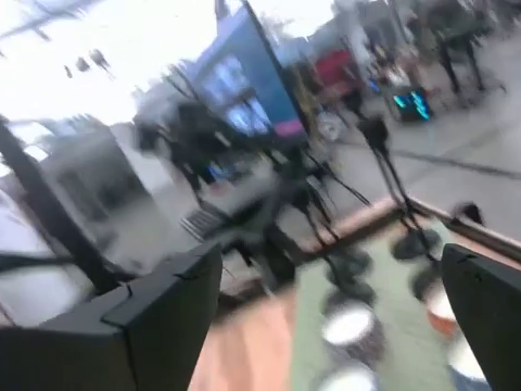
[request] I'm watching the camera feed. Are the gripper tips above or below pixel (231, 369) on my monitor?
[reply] Above.
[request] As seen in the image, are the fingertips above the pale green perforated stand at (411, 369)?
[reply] Yes.
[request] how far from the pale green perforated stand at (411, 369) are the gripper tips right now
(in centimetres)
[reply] Roughly 25.9 cm.
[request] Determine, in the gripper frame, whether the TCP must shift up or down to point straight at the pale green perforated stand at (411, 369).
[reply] Down.
